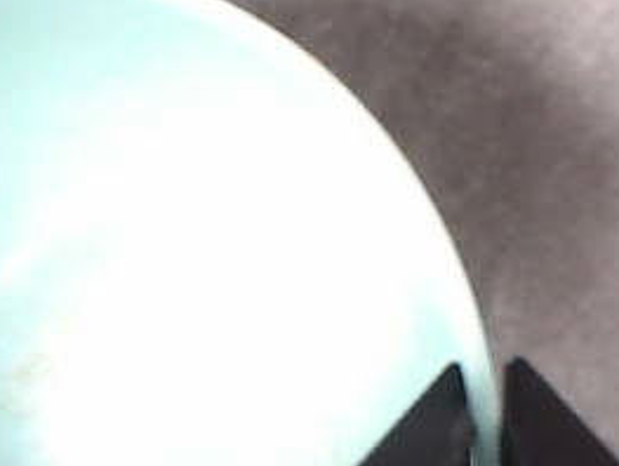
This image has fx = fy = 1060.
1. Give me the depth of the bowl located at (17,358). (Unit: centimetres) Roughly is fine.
Its depth is about 18 cm.
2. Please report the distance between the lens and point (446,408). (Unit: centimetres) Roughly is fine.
Depth: 11 cm.
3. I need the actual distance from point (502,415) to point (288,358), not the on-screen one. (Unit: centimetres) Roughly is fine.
Somewhere around 5 cm.
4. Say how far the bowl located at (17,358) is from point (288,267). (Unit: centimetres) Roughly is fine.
Roughly 5 cm in a straight line.
